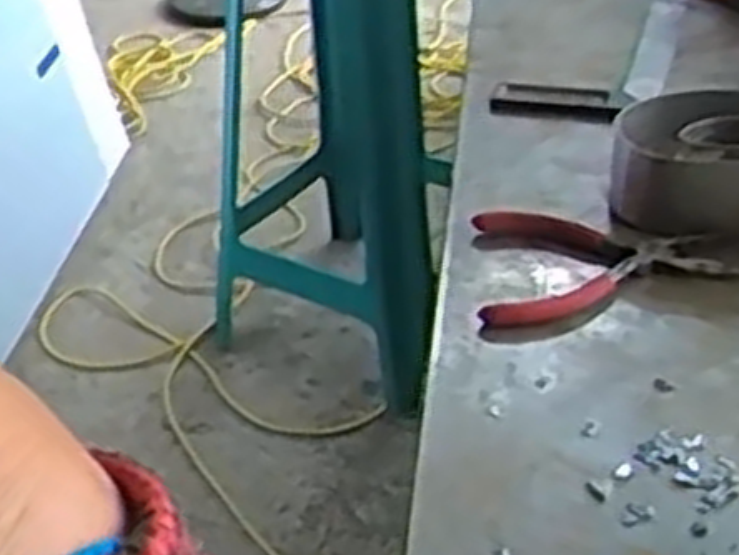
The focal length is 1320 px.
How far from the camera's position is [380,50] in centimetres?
171.4

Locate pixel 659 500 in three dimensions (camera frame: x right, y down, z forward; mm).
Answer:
(132, 101, 609)

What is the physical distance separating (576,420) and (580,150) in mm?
268

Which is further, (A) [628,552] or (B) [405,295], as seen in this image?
(B) [405,295]

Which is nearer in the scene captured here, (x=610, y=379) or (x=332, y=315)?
(x=610, y=379)

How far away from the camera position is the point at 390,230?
6.326 feet

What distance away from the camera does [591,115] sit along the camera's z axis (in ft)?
3.021

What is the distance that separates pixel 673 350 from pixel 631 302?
49 mm

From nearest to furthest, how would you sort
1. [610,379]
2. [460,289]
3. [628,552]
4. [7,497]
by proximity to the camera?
1. [7,497]
2. [628,552]
3. [610,379]
4. [460,289]

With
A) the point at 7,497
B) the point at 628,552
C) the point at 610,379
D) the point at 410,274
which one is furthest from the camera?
the point at 410,274

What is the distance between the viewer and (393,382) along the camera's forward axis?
1.934 m

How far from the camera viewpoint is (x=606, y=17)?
3.619 ft

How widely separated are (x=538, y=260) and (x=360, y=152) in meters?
1.159

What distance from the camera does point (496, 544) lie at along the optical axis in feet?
1.931

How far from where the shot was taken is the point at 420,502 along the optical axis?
1.997 ft

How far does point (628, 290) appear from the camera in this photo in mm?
751

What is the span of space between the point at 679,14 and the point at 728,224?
1.165 ft

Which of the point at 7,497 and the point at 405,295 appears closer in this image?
the point at 7,497

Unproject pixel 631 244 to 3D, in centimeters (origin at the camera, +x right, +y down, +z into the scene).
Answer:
(15.4, -2.0, 78.7)

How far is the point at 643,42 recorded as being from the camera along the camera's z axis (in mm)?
1052

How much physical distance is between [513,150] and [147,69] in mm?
2075

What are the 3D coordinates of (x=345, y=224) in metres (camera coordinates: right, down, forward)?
(-0.041, -0.090, 2.233)

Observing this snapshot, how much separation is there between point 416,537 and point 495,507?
4.3cm
